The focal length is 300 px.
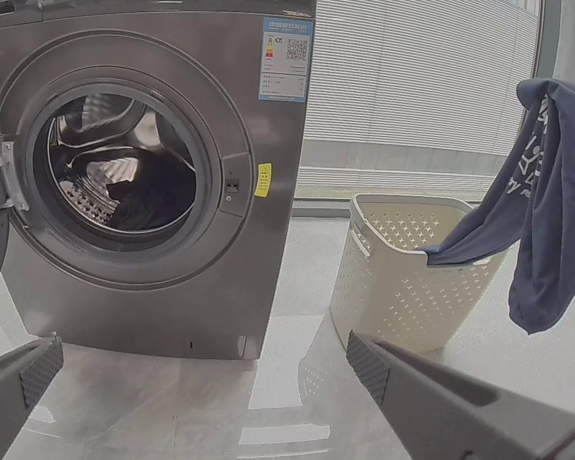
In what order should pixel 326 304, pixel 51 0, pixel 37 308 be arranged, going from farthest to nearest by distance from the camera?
pixel 326 304 > pixel 37 308 > pixel 51 0

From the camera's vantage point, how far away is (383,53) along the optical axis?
44.29 inches

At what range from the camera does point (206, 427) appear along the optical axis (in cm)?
56.1

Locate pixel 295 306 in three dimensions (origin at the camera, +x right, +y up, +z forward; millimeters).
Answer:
(29, -227, 915)

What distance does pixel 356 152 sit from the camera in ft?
4.400

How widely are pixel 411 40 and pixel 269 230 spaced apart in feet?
3.731

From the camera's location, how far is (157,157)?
629 millimetres

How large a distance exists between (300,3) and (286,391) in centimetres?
74.2

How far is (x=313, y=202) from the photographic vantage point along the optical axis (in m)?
1.388

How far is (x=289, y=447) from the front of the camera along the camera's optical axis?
0.566 meters

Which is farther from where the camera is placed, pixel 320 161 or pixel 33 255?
pixel 320 161

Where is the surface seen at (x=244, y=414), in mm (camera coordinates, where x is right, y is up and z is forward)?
(-72, -399, 607)

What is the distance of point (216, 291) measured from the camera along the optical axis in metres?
0.566

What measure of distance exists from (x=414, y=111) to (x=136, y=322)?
4.448ft

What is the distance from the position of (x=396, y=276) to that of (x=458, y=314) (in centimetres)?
28.6

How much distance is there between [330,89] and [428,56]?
48.8 centimetres

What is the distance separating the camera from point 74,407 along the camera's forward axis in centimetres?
49.6

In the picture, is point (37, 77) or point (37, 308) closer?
point (37, 77)

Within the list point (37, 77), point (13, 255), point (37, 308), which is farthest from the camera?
point (37, 308)

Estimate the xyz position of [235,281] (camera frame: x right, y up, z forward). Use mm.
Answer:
(-93, -97, 559)

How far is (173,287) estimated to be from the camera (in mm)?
541

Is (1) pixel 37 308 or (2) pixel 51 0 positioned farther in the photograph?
(1) pixel 37 308

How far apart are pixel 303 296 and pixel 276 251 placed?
0.458m
